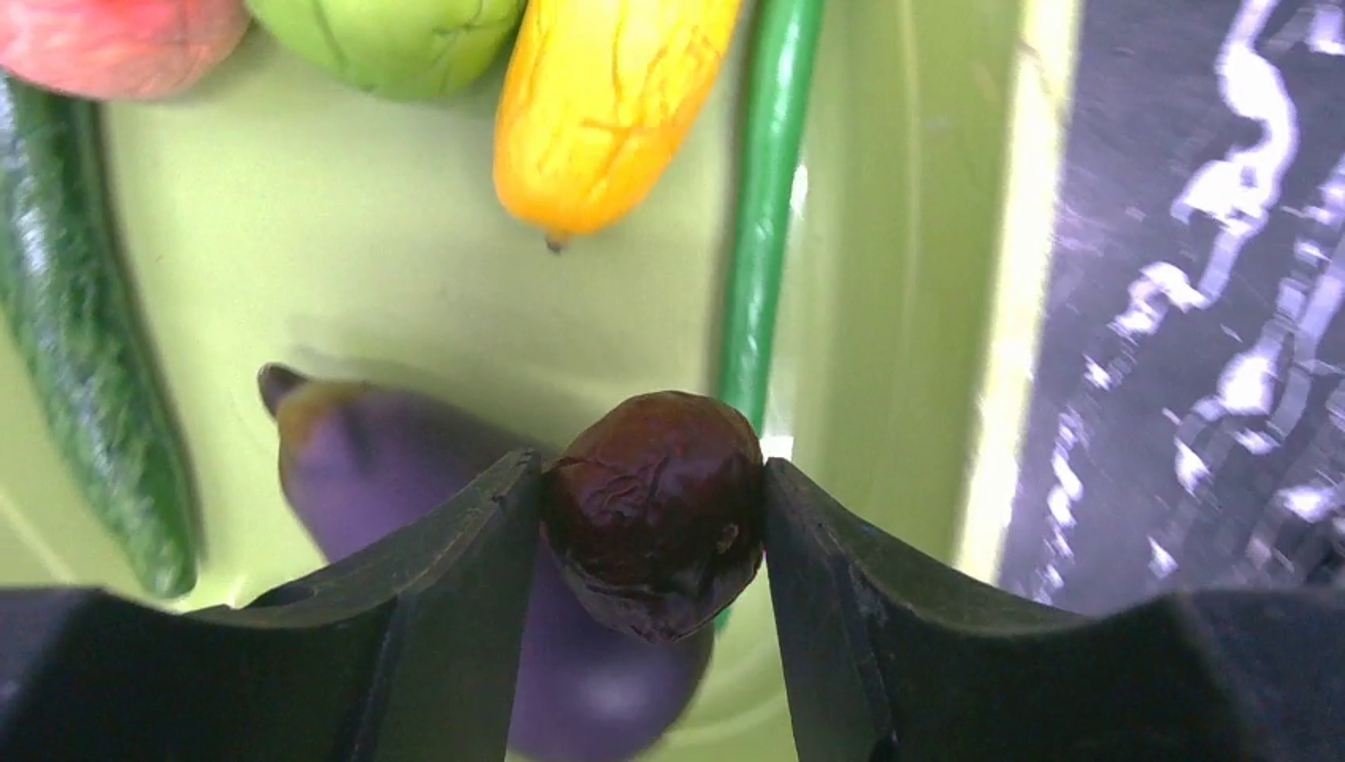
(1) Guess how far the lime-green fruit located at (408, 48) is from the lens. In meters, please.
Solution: Roughly 0.144 m
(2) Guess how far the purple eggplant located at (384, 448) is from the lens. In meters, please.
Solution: Roughly 0.172 m
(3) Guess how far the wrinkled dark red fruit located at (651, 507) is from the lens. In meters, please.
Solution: Roughly 0.125 m
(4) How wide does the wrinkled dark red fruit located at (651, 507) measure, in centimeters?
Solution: Roughly 4.6 cm
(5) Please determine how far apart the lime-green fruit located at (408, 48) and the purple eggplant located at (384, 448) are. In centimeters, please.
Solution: Roughly 9.3 cm
